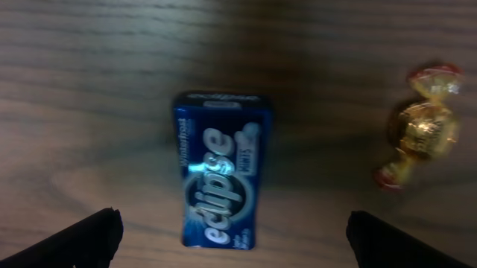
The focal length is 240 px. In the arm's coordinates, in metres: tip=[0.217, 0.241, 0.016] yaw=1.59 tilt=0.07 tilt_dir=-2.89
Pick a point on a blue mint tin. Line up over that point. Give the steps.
Blue mint tin: at (222, 120)
Going straight down, the gripper lands at: (238, 199)
Offset right in the picture ≈ -0.007 m
Offset up in the picture ≈ 0.037 m
Picture right, in the arm's axes = (cos(yaw), sin(yaw)) = (cos(1.59), sin(1.59)) = (-0.019, 1.000)
Picture up, in the arm's axes = (-sin(yaw), cos(yaw)) = (-1.000, -0.019)
Move = offset right * picture right + offset up * picture up = -0.007 * (-0.019, 1.000) + 0.037 * (-1.000, -0.019) = (-0.037, -0.008) m
New position = tip + move = (0.217, 0.241) + (-0.037, -0.008) = (0.180, 0.233) m
Distance to move = sqrt((-0.037)^2 + (-0.008)^2) = 0.038 m
Lined up before moving (within 0.02 m)? 0.038 >= 0.02, so no
